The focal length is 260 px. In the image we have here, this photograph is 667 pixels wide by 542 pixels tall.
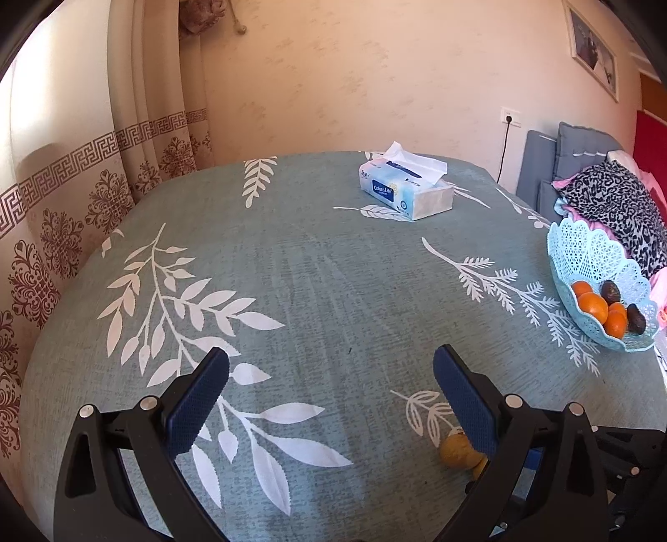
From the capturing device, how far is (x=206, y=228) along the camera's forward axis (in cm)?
32.1

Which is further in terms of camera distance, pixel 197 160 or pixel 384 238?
pixel 197 160

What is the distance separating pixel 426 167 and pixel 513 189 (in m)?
1.436

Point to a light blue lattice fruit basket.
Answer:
(584, 254)

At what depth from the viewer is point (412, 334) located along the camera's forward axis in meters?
0.200

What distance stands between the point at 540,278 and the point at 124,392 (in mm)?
458

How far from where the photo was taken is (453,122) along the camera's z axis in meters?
0.990

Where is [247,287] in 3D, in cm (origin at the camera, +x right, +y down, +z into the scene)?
(-8.1, 1.2, 24.0)

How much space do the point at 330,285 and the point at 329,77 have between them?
1.002 m

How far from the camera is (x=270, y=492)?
109 mm

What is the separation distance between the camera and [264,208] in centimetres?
35.6

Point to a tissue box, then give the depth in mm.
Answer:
(406, 187), 313 mm

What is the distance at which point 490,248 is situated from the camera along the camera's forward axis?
0.288 metres

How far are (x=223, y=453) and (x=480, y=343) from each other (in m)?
0.214

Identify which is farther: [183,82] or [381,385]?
[183,82]

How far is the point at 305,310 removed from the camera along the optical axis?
0.220 metres

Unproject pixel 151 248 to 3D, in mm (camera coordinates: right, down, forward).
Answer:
(-240, -36, 283)

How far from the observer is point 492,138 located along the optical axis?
1049 millimetres

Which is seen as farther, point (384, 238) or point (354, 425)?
point (384, 238)
